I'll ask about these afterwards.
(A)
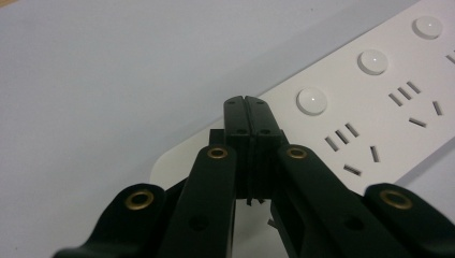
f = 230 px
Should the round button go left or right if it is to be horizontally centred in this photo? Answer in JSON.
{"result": "left"}
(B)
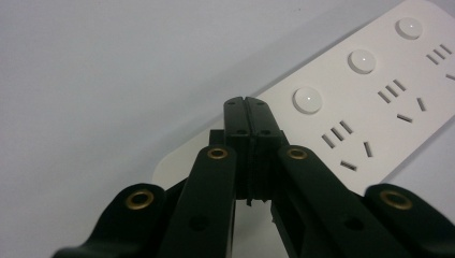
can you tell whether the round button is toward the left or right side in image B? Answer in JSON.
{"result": "right"}
